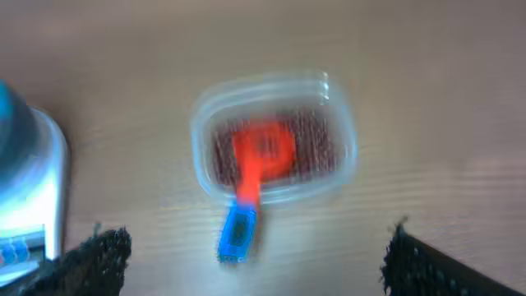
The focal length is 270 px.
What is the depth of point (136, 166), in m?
0.342
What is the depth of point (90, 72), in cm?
39.9
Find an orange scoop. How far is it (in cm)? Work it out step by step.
Location: (264, 142)
Edges: (238, 165), (292, 161)
Size in pixels = √((292 − 238)² + (165 − 161)²) = 54 px
Physical size ≈ 6.0 cm
Depth = focal length × physical size / size in pixels = 270 × 6.0 / 54 = 30.0 cm
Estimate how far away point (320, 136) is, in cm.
30.6
